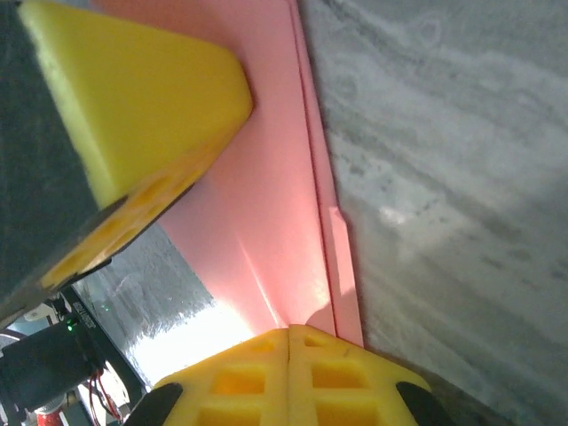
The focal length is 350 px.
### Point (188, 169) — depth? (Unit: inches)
3.0 inches

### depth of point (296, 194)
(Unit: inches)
3.1 inches

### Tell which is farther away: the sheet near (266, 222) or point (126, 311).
point (126, 311)

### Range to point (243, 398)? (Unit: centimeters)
5.9 centimeters

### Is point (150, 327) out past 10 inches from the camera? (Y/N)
N

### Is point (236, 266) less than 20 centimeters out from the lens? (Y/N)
Y

